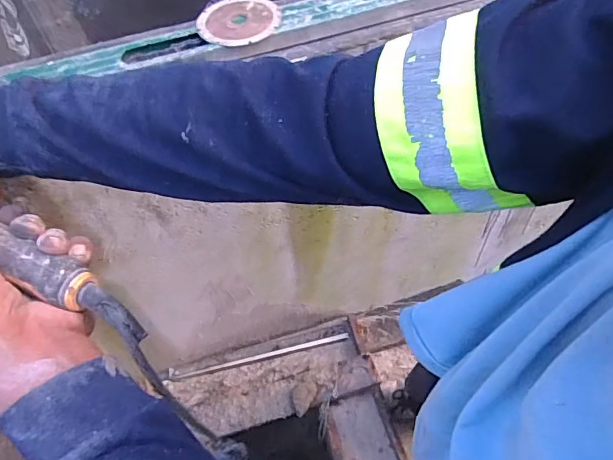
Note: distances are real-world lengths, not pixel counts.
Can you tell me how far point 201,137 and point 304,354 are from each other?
0.976 m

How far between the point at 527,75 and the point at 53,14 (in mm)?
2141

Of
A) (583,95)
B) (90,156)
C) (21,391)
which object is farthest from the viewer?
(90,156)

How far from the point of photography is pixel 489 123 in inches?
8.45

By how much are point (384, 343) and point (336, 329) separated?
1.055ft

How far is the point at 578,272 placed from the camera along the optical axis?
20.5 cm

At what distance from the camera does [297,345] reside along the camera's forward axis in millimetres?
1176

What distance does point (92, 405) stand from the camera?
257 mm

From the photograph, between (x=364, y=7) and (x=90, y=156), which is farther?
(x=364, y=7)

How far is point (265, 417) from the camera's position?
1.050 metres

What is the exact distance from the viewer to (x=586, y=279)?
0.197 metres

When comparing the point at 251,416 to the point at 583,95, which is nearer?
the point at 583,95

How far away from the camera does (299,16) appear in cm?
59.4

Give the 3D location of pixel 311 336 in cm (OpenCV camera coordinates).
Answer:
(1.4, 27.1, 118.5)

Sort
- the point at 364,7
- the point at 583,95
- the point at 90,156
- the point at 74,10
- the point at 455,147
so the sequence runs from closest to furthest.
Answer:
the point at 583,95, the point at 455,147, the point at 90,156, the point at 364,7, the point at 74,10

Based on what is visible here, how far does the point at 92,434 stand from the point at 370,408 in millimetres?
951

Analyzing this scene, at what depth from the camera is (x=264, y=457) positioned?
3.984 ft

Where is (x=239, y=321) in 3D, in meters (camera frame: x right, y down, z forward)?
(-0.151, 0.208, 1.059)

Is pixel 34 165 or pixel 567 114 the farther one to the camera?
pixel 34 165

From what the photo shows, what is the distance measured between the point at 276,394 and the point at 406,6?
2.679 feet

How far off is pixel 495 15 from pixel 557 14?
2.9 centimetres

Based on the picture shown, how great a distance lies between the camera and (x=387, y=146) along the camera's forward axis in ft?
0.796

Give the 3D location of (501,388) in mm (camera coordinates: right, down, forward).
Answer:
(101, 82, 241)
